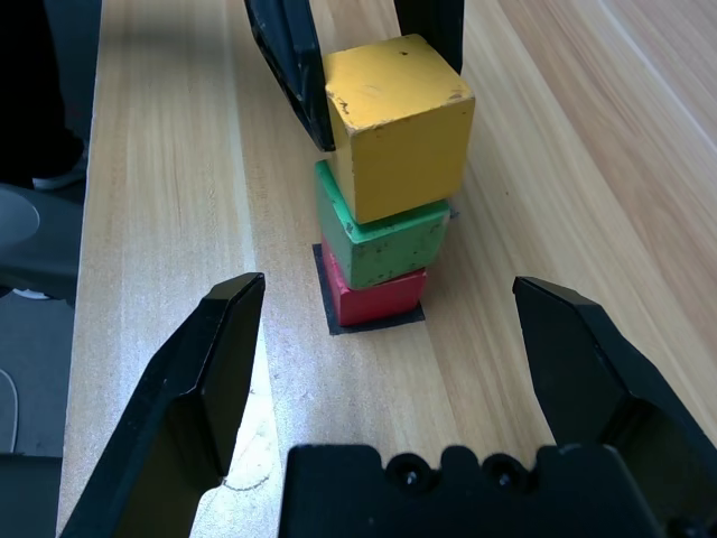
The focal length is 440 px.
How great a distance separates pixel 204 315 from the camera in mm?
95

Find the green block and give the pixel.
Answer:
(381,241)

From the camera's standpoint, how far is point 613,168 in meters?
0.288

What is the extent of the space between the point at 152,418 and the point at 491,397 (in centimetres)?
17.3

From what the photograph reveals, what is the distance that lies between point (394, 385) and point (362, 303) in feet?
0.139

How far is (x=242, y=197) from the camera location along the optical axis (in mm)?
263

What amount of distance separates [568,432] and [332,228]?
0.380ft

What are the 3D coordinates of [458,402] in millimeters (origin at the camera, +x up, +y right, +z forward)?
(-63, 49, 208)

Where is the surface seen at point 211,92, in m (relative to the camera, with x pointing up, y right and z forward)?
(0.122, -0.099, 0.304)

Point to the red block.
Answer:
[379,298]

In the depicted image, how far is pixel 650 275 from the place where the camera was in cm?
24.8

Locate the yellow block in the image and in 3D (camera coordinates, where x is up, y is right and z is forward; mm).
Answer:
(397, 122), at (42, 12, 128)

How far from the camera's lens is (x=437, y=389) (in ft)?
0.693

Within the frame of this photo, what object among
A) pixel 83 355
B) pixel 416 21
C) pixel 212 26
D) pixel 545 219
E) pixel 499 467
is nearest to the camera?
pixel 499 467

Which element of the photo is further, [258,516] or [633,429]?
[258,516]

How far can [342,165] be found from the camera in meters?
0.150

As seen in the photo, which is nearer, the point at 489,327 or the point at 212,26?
the point at 489,327

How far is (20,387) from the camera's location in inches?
34.58

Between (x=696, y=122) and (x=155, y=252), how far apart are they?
14.57 inches

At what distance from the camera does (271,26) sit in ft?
0.436
